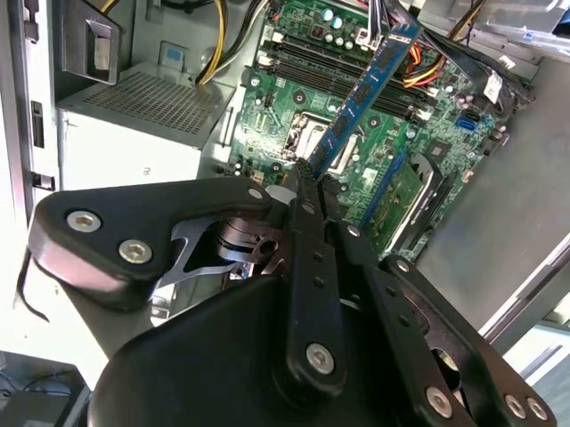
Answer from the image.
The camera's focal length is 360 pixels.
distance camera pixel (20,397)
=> Seen from the camera, pixel (20,397) lies at a depth of 80.0 inches.
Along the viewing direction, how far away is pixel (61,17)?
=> The camera is separated from pixel (61,17) by 6.6 inches.
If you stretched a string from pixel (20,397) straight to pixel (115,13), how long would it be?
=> Pixel (20,397) and pixel (115,13) sit about 101.4 inches from each other.
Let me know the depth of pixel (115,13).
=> Pixel (115,13) appears at a camera distance of 10.2 inches.
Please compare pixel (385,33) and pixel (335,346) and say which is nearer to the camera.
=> Comparing how far pixel (385,33) and pixel (335,346) are from the camera, the nearer is pixel (335,346).
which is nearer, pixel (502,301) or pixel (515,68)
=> Measured from the camera, the closer of pixel (502,301) and pixel (515,68) is pixel (502,301).
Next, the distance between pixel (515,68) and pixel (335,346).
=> The direct distance between pixel (515,68) and pixel (335,346) works out to 13.7 inches.
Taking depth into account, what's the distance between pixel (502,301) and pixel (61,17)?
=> Measured point to point, pixel (502,301) and pixel (61,17) are 12.8 inches apart.
